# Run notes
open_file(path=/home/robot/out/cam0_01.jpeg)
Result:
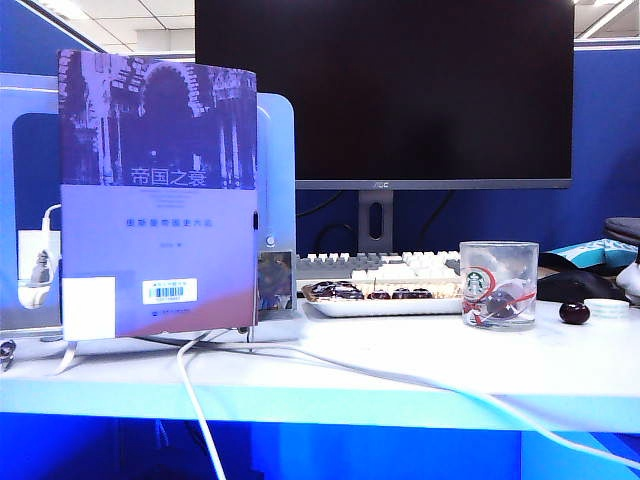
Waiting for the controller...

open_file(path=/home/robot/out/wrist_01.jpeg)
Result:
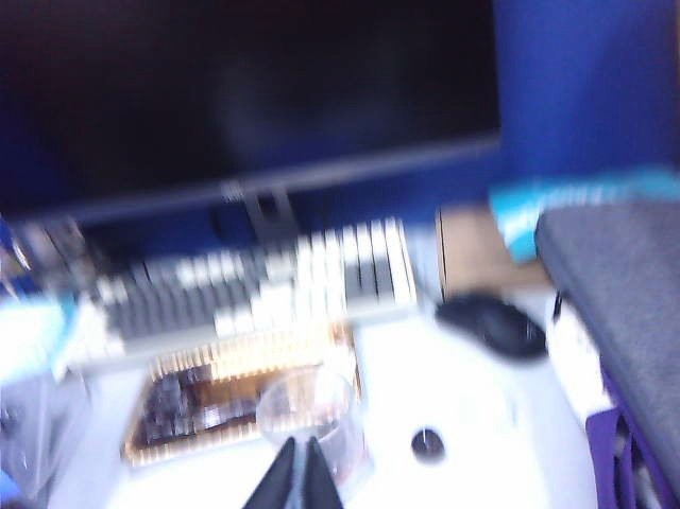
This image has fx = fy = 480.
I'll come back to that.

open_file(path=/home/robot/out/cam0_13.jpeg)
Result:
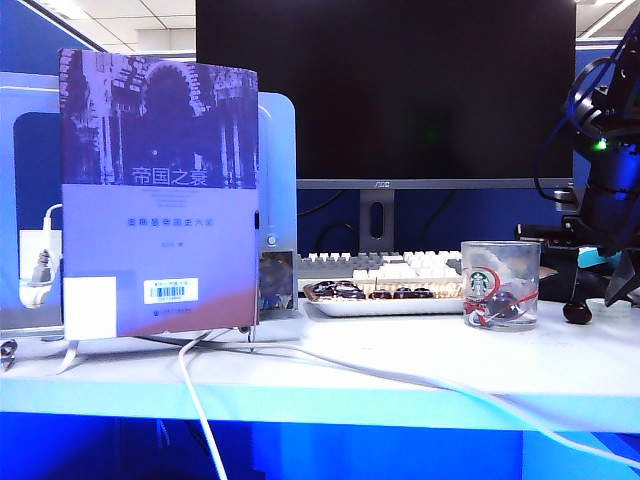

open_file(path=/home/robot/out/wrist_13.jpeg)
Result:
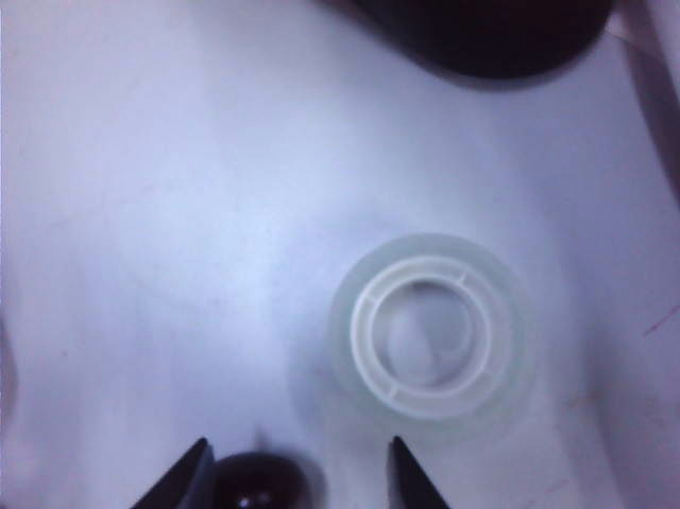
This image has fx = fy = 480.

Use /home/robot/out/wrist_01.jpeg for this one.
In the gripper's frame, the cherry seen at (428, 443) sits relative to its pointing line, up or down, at 28.5 cm down.
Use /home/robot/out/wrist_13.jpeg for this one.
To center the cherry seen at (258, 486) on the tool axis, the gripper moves 1.1 cm left and 2.1 cm down.
